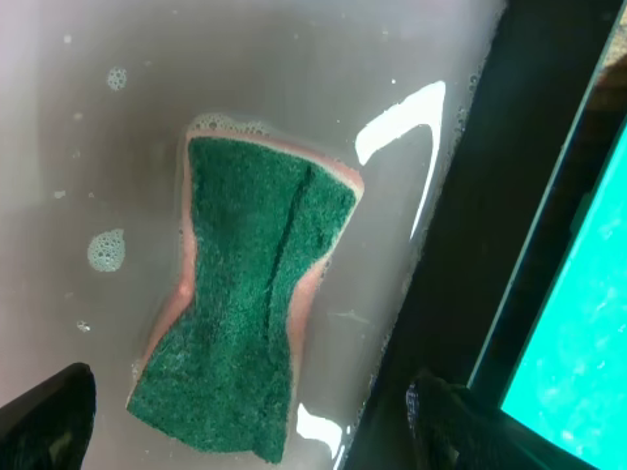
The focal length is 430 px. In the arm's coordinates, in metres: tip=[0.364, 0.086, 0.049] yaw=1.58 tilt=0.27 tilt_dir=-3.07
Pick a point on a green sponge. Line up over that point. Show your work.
Green sponge: at (252, 287)
Spot straight below the gripper: (251, 316)
Offset right in the picture ≈ 0.001 m
Offset up in the picture ≈ 0.009 m
Picture right, in the arm's axes = (cos(yaw), sin(yaw)) = (cos(1.58), sin(1.58)) = (-0.009, 1.000)
Picture up, in the arm's axes = (-sin(yaw), cos(yaw)) = (-1.000, -0.009)
Move = offset right · picture right + offset up · picture up = 0.001 · (-0.009, 1.000) + 0.009 · (-1.000, -0.009) = (-0.009, 0.001) m
New position = tip + move = (0.364, 0.086) + (-0.009, 0.001) = (0.355, 0.087) m
Distance to move = √((-0.009)² + 0.001²) = 0.009 m
Lined up before moving (within 0.02 m)? 0.009 < 0.02, so yes
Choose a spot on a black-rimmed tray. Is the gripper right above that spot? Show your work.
Black-rimmed tray: at (514, 196)
Spot straight below the gripper: (251, 316)
Offset right in the picture ≈ 0.066 m
Offset up in the picture ≈ 0.041 m
Picture right, in the arm's axes = (cos(yaw), sin(yaw)) = (cos(1.58), sin(1.58)) = (-0.009, 1.000)
Picture up, in the arm's axes = (-sin(yaw), cos(yaw)) = (-1.000, -0.009)
Move = offset right · picture right + offset up · picture up = 0.066 · (-0.009, 1.000) + 0.041 · (-1.000, -0.009) = (-0.042, 0.066) m
New position = tip + move = (0.364, 0.086) + (-0.042, 0.066) = (0.322, 0.152) m
Distance to move = √((-0.042)² + 0.066²) = 0.078 m
Lined up (within 0.02 m)? 0.078 ≥ 0.02, so no
